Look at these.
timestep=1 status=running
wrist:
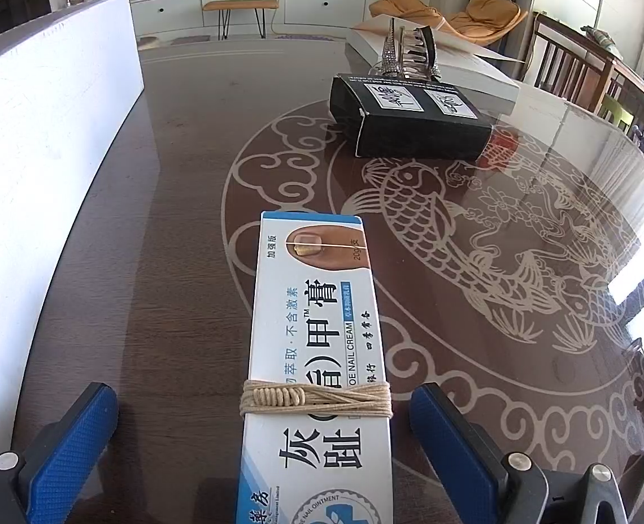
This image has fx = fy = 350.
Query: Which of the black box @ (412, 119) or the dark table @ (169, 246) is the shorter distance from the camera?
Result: the dark table
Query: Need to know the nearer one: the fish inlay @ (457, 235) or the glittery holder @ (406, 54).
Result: the fish inlay
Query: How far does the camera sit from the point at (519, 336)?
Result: approximately 14.3 cm
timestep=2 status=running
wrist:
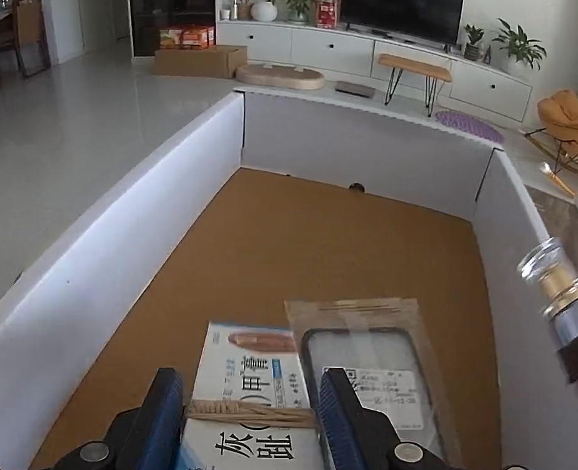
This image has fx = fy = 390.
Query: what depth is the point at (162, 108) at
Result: approximately 232.7 cm
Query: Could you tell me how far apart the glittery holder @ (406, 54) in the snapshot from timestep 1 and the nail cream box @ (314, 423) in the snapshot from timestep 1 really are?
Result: approximately 28.3 cm
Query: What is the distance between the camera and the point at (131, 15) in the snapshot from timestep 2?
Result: approximately 293.7 cm
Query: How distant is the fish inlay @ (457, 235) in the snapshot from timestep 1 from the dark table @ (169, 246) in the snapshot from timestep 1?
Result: approximately 14.7 cm
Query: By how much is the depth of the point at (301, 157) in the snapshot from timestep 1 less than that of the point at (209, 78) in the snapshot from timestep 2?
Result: 253.8 cm
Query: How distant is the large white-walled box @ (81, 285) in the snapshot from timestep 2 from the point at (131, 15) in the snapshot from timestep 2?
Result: approximately 364.1 cm
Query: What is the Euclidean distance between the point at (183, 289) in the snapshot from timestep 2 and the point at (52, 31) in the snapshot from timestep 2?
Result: approximately 447.5 cm
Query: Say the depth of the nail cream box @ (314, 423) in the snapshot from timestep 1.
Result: approximately 8.5 cm
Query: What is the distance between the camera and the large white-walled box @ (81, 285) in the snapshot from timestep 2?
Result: approximately 22.7 cm
